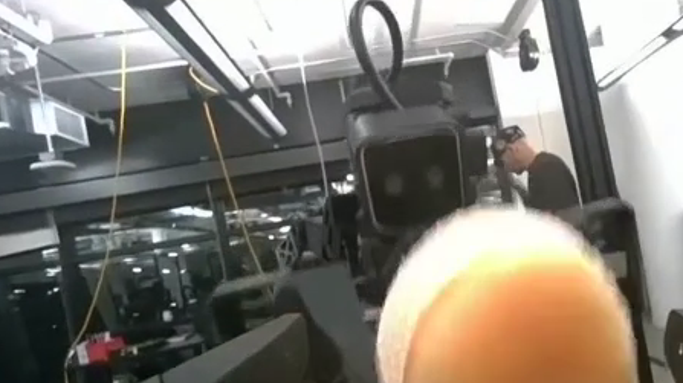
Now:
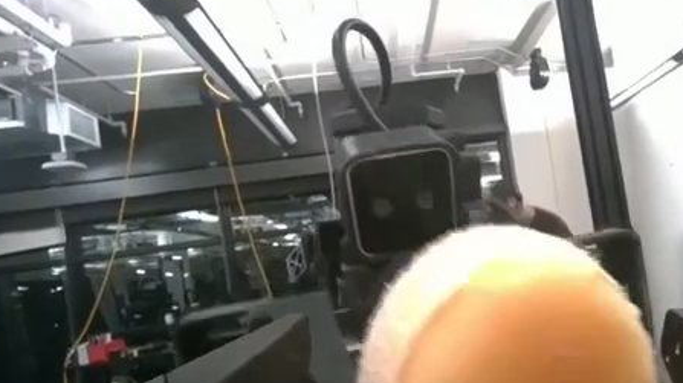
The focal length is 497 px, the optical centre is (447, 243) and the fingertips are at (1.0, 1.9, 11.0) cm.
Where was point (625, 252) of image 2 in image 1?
[621, 225]
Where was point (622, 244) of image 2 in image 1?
[619, 217]
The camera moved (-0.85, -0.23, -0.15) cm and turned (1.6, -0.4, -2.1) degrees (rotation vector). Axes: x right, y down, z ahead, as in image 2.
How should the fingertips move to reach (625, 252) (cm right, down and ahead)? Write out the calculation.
Match in image 1: (621, 225)
Lens distortion: small
Without the rotation = (621, 225) rotated by (-1.6, 0.4, 2.1) degrees = (625, 245)
Shift in y = 245 - 252 = -7 px, too small to triangulate
Depth by eye ≈ 21.4 cm
Right of the camera = (x - centre x) · depth / focal length = (625 - 447) · 21.4 / 497 = 7.7 cm
Down from the camera = (y - centre y) · depth / focal length = (252 - 243) · 21.4 / 497 = 0.4 cm
From the fingertips = (right, down, depth) - fingertips = (7.7, 0.4, 21.4) - (1.0, 1.9, 11.0) = (6.7, -1.5, 10.4) cm
Would the fingertips close on that exact spot? no
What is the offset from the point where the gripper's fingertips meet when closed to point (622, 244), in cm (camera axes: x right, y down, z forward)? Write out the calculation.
Match in image 1: (619, 217)
Lens distortion: small
Without the rotation = (619, 217) rotated by (-1.6, 0.4, 2.1) degrees = (623, 237)
Shift in y = 237 - 244 = -7 px, too small to triangulate
Depth by eye ≈ 21.2 cm
Right of the camera = (x - centre x) · depth / focal length = (622 - 447) · 21.2 / 497 = 7.5 cm
Down from the camera = (y - centre y) · depth / focal length = (244 - 243) · 21.2 / 497 = 0.0 cm
From the fingertips = (right, down, depth) - fingertips = (7.5, 0.0, 21.2) - (1.0, 1.9, 11.0) = (6.5, -1.9, 10.2) cm
Would the fingertips close on that exact spot? no
